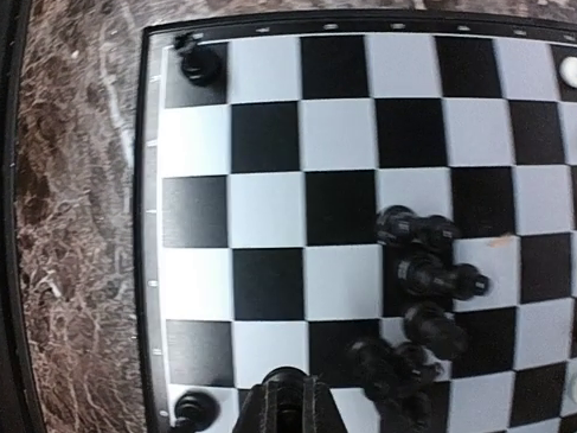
Estimate, in the real 3D scene, the distance from the surface at (284, 147) to the surface at (520, 26).
(A) 8.9 centimeters
(B) 13.4 centimeters
(B) 13.4 centimeters
Could you estimate how far the surface at (425, 431) is from the camera?
(A) 1.6 centimeters
(B) 3.5 centimeters
(C) 7.6 centimeters
(D) 16.2 centimeters
(D) 16.2 centimeters
dist the surface at (388, 426) to the surface at (425, 431) (centimetres)?
1.9 centimeters.
From where this photo was taken, how far away is the surface at (388, 426)?
(A) 5.6 centimeters
(B) 16.3 centimeters
(C) 27.8 centimeters
(D) 9.6 centimeters
(B) 16.3 centimeters
Is the surface at (284, 147) at less than 9.7 centimeters from the camera?
(A) No
(B) Yes
(A) No
quick q: the surface at (508, 421) farther from cam than the surface at (32, 94)?
(A) No
(B) Yes
(A) No
